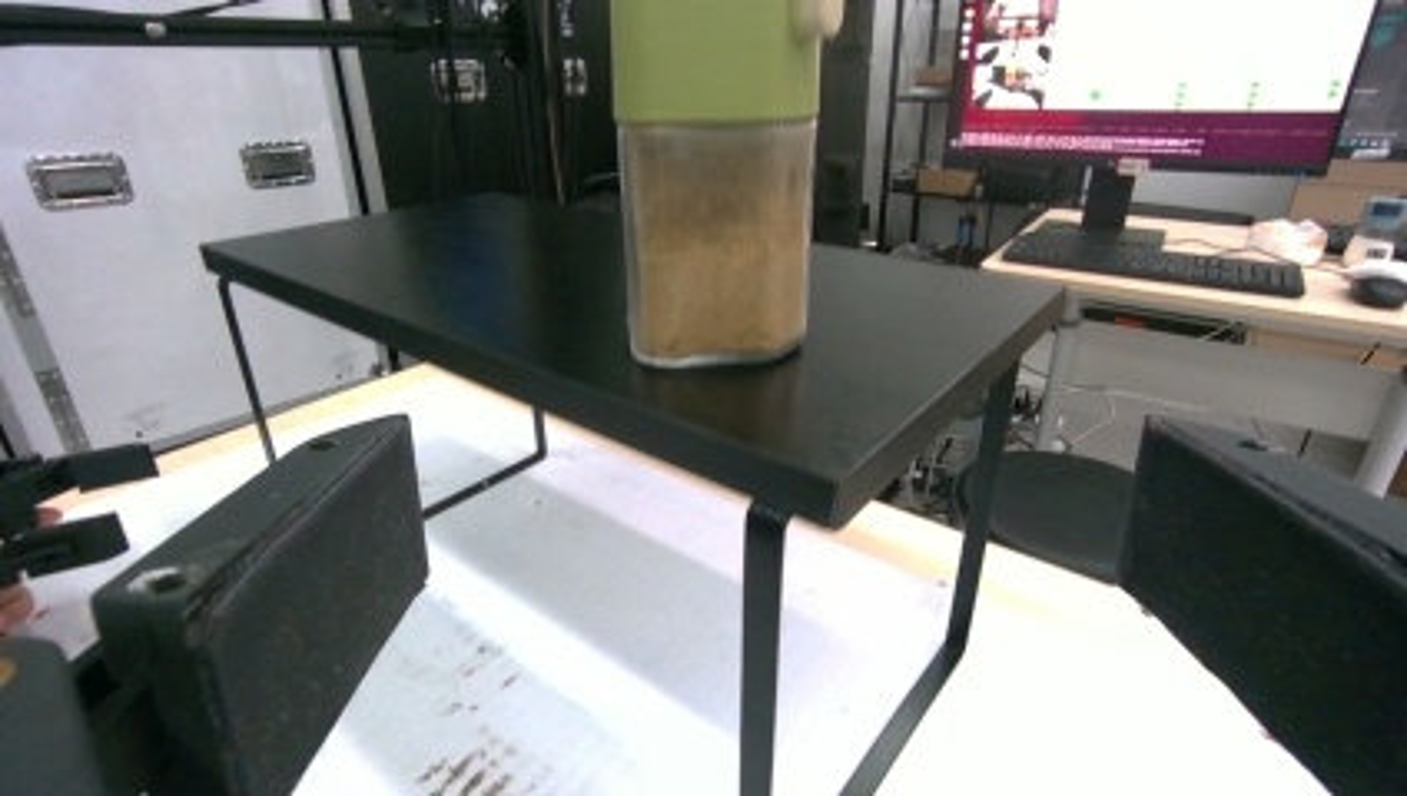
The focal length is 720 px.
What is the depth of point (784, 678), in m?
0.39
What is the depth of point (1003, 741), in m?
0.35
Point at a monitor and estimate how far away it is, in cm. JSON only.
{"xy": [1166, 74], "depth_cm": 118.8}
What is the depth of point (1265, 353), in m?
1.41
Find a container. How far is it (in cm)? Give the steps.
Position in the image: (721, 184)
Edges: (622, 184), (811, 184)
Apparent size = 811 - 622 = 189 px
True size ~ 5.6 cm
Distance = focal length * true size / apparent size = 720 * 5.6 / 189 = 21.3 cm
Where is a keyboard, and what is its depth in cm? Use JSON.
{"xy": [1166, 263], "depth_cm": 117.4}
